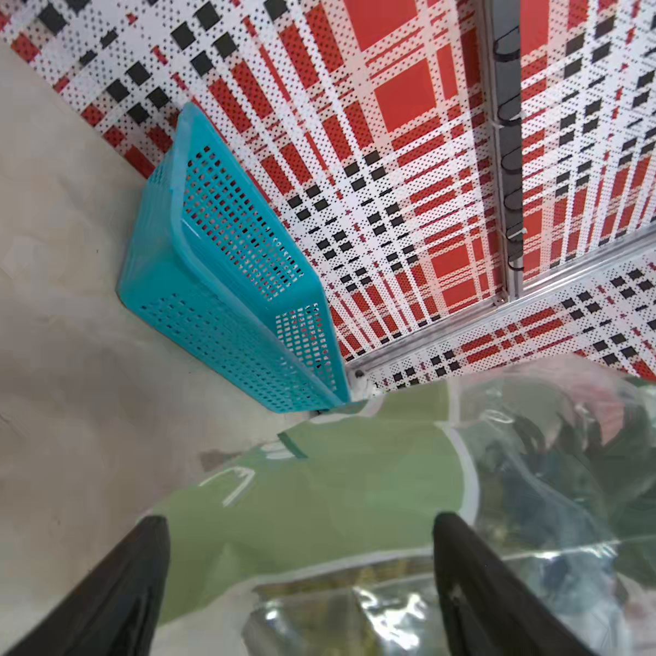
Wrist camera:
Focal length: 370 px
State whether the teal basket seen at (255, 335) appears left or right of the gripper. Looks like left.
Camera-to-teal basket seen at (255, 335) range, in millimetres? Approximately 352 mm.
